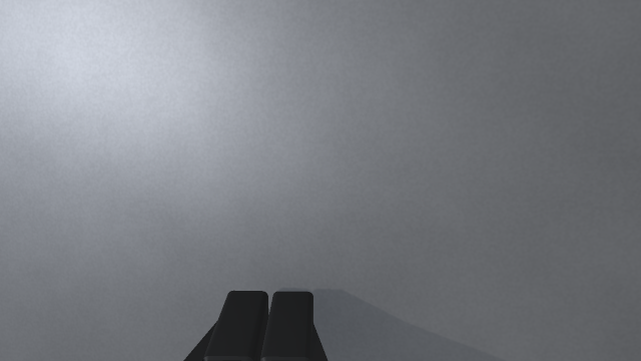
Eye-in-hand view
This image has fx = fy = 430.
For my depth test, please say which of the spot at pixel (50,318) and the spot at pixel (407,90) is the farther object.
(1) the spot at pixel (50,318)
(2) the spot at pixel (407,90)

(1) the spot at pixel (50,318)

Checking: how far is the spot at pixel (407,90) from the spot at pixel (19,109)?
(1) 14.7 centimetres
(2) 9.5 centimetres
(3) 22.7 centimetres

(2) 9.5 centimetres

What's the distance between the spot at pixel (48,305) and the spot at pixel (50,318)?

0.4 centimetres

